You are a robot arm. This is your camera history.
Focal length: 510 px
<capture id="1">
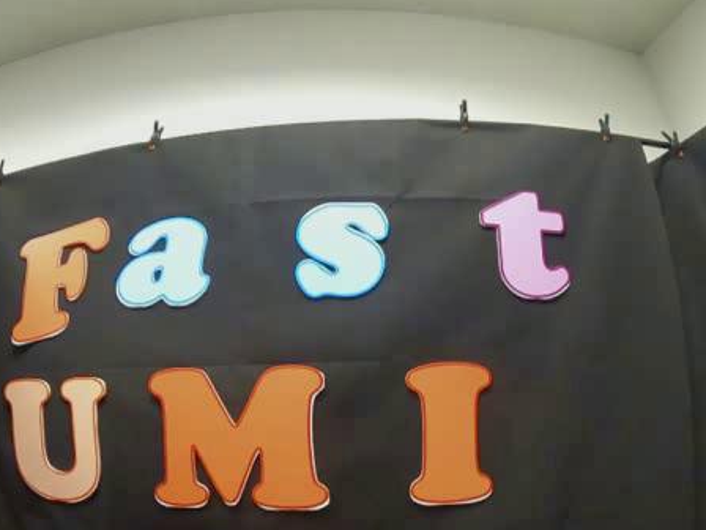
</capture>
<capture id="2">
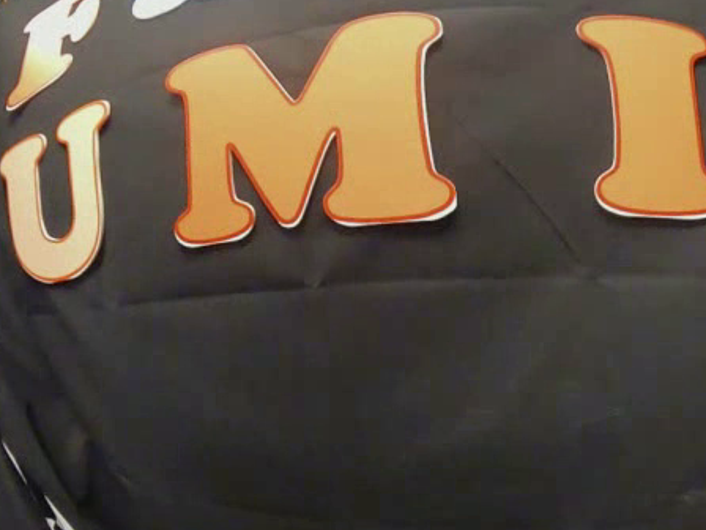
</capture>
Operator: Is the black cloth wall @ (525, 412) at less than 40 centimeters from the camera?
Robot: nope
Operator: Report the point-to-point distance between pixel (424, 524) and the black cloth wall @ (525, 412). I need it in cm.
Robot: The straight-line distance between pixel (424, 524) and the black cloth wall @ (525, 412) is 25.5 centimeters.
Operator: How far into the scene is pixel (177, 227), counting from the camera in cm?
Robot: The distance between the lens and pixel (177, 227) is 69.2 centimeters.
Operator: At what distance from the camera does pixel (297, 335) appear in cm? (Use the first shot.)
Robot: From the lens, pixel (297, 335) is about 104.1 centimeters away.
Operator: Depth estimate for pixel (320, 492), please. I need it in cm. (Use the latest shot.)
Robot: From the look of it, pixel (320, 492) is 68.4 centimeters from the camera.
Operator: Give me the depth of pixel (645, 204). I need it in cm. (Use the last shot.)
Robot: The depth of pixel (645, 204) is 52.8 centimeters.
